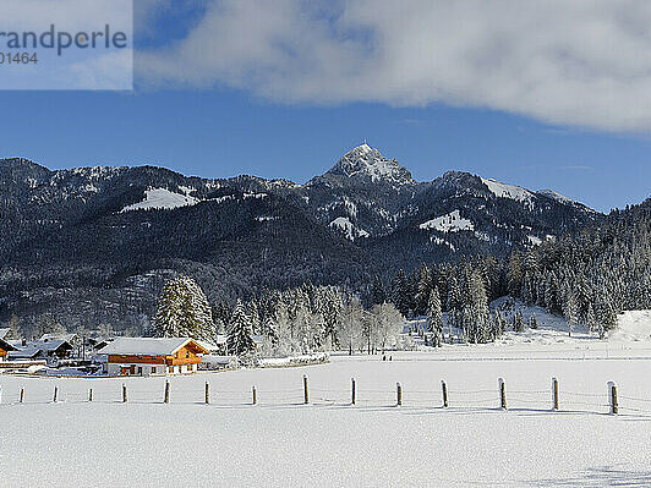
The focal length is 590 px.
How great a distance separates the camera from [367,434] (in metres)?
17.7

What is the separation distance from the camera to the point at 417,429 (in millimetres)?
18156

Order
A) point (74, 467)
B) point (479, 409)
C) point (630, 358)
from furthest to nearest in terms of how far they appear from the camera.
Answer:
1. point (630, 358)
2. point (479, 409)
3. point (74, 467)

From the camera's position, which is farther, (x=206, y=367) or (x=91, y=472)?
(x=206, y=367)

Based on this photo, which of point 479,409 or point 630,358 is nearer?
point 479,409

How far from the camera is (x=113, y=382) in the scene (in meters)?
51.9

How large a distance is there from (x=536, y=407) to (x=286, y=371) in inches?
1609

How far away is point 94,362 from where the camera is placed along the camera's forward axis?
78237mm

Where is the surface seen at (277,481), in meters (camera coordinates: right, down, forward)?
(-1.04, 5.09, 12.68)

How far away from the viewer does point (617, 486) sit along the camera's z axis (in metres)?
11.6

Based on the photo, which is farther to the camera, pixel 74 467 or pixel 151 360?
pixel 151 360

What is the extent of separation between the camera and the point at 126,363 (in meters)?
65.8

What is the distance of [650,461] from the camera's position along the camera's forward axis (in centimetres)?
1335

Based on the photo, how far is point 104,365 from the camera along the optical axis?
6894 centimetres

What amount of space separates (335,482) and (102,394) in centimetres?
2897

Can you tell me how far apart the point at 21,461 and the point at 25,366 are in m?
71.1

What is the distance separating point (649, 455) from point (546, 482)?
3584mm

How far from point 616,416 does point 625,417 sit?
0.32 metres

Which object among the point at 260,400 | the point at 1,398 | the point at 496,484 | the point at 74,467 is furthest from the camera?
the point at 1,398

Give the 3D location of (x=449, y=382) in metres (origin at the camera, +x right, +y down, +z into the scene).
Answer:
(8.16, 9.12, 39.11)

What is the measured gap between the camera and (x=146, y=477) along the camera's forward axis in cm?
1327

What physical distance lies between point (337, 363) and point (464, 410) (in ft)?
163

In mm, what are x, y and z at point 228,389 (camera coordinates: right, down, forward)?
(-6381, 9560, 38705)
